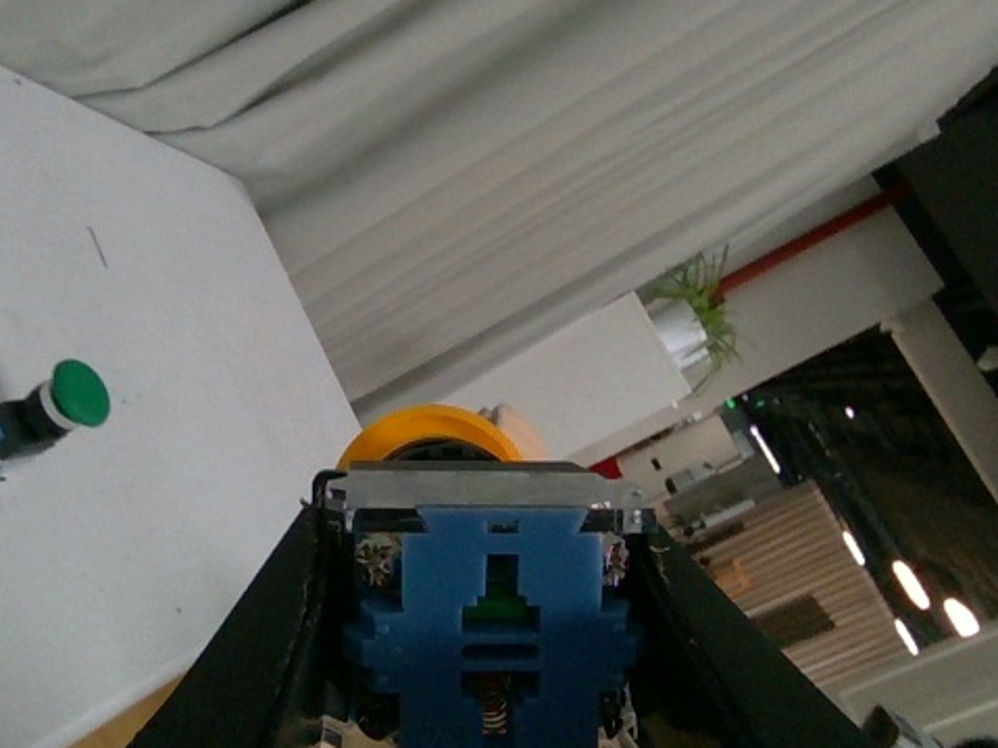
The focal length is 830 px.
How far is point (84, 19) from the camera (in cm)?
62.9
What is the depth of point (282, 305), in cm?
98.8
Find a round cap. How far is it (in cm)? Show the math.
Position in the image: (82, 396)
Edge pixels: (54, 368), (106, 419)
Size in pixels = sqrt((106 - 54)^2 + (419 - 368)^2) = 73 px
Real size ≈ 3.7 cm
Depth = focal length * real size / size in pixels = 830 * 3.7 / 73 = 42.1 cm
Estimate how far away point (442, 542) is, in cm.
8.3
